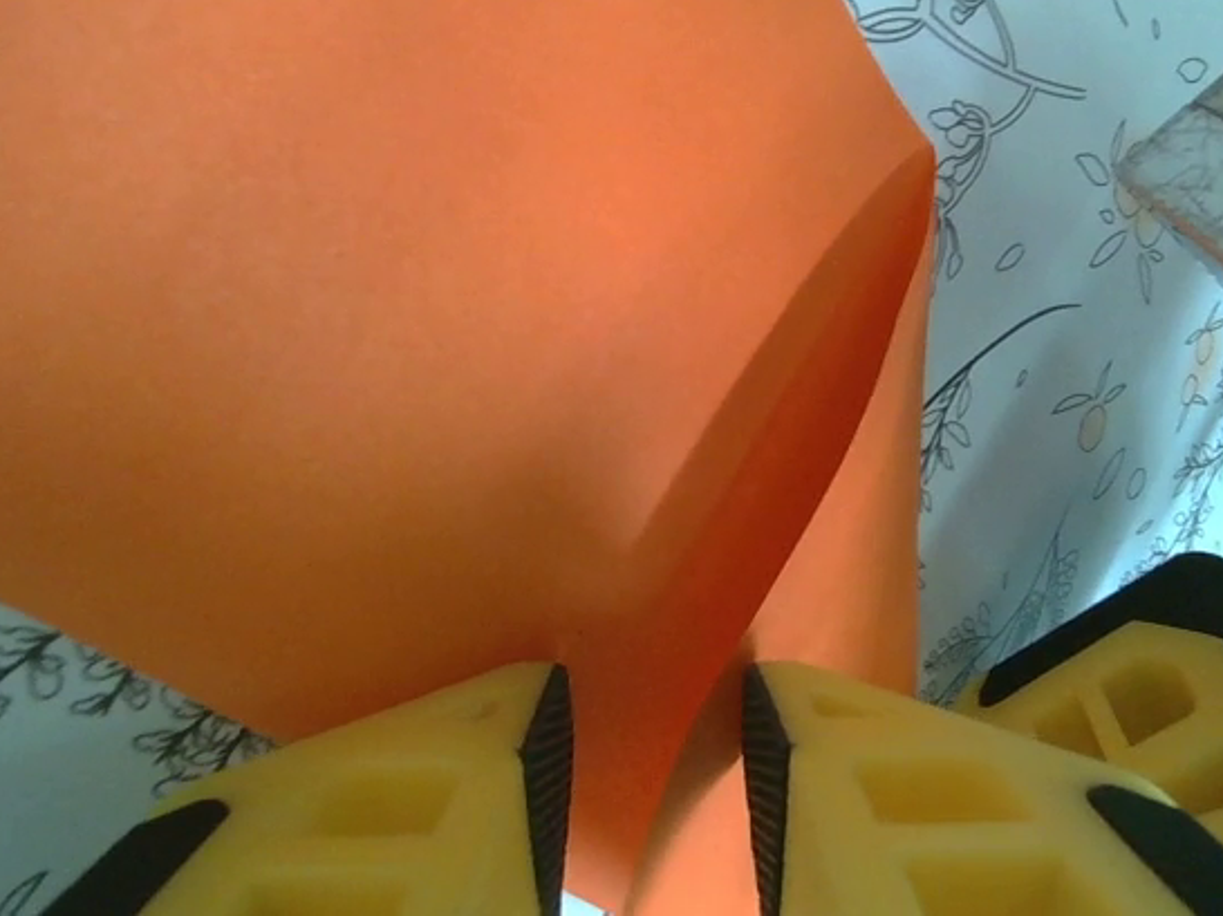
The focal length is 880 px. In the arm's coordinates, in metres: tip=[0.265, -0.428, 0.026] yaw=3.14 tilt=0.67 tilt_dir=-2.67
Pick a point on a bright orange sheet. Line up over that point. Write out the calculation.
Bright orange sheet: pixel (366, 222)
Spot straight below the gripper: (635, 682)
Error right in the picture ≈ -0.026 m
Error up in the picture ≈ 0.051 m
Picture right, in the arm's axes = (cos(yaw), sin(yaw)) = (cos(3.14), sin(3.14)) = (-1.000, 0.002)
Picture up, in the arm's axes = (-sin(yaw), cos(yaw)) = (-0.002, -1.000)
Move = error right * picture right + error up * picture up = -0.026 * (-1.000, 0.002) + 0.051 * (-0.002, -1.000) = (0.026, -0.051) m
Goal = tip + move = (0.265, -0.428) + (0.026, -0.051) = (0.291, -0.479) m
Length of the move = sqrt(0.026^2 + (-0.051)^2) = 0.057 m
Already lined up (within 0.02 m)? 0.057 >= 0.02, so no
